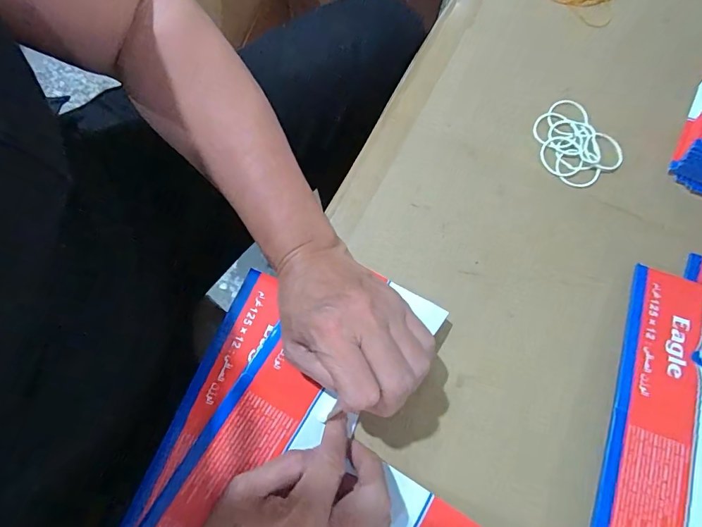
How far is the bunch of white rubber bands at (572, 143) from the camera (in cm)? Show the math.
Edge pixels: (551, 104), (615, 170)
Real span ≈ 7.8 cm
Apparent span = sqrt((615 - 551)^2 + (170 - 104)^2) = 92 px
Focal length ≈ 430 px
Depth = focal length * real span / apparent span = 430 * 7.8 / 92 = 36.5 cm
